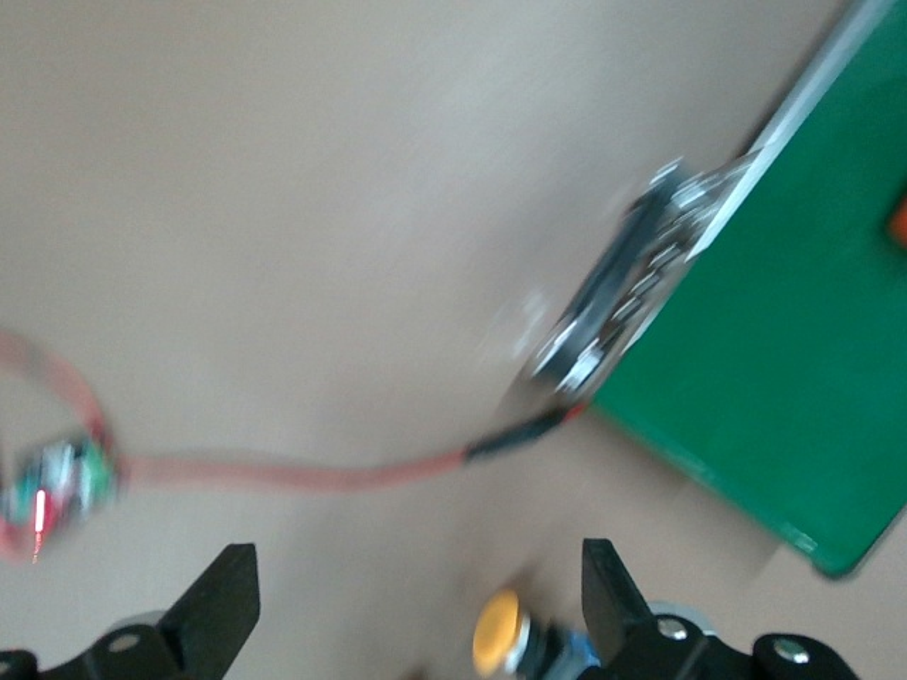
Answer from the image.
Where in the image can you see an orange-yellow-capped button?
(513, 635)
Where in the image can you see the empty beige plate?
This photo doesn't show any empty beige plate.
